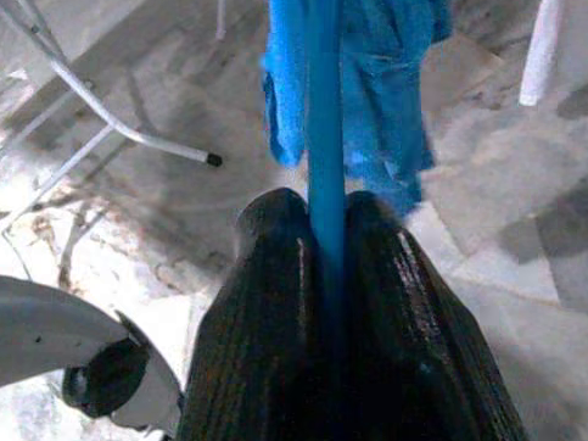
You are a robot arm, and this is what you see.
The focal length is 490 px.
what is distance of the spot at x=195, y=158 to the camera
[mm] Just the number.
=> 1098
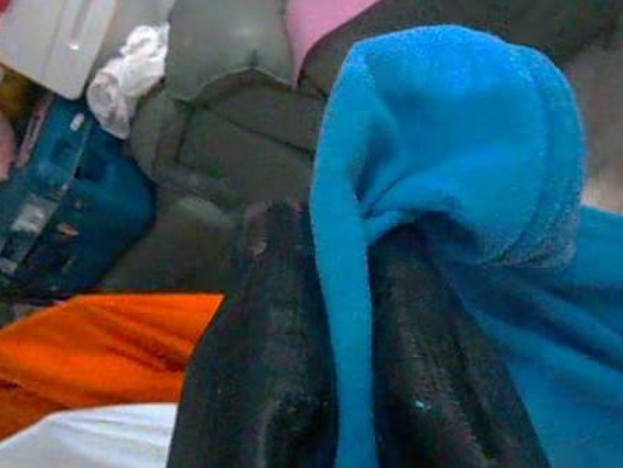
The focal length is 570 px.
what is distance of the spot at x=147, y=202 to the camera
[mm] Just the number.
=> 1165
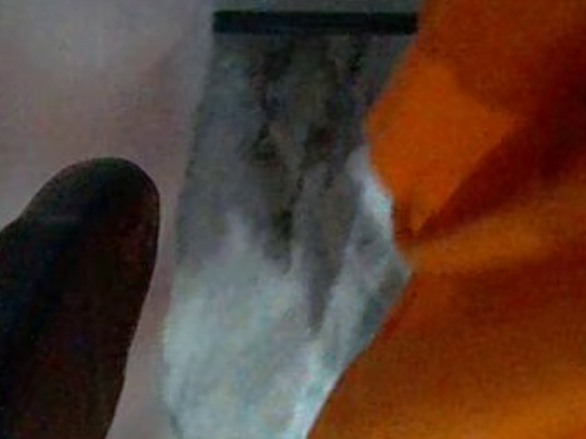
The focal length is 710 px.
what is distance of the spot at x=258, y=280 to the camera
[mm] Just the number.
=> 668
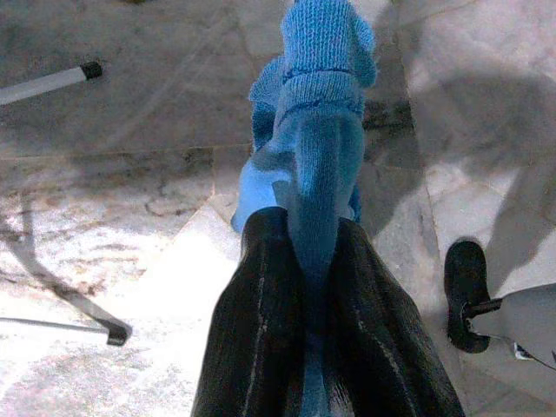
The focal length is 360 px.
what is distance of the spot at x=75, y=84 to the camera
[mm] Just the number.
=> 637
